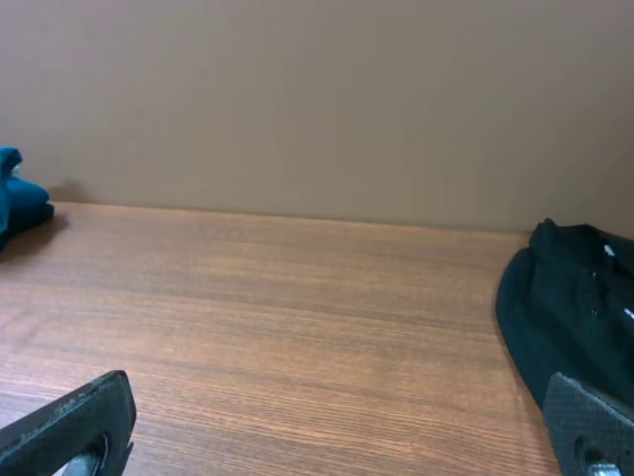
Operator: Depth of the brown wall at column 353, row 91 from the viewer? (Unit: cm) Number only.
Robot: 55.8
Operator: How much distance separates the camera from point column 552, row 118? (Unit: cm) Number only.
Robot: 51.2
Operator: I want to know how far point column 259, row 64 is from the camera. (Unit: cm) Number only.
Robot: 57.1
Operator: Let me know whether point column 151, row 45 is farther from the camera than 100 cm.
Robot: No
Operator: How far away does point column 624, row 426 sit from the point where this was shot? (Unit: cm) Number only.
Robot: 6.7
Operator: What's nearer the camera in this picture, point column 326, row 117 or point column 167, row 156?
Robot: point column 326, row 117
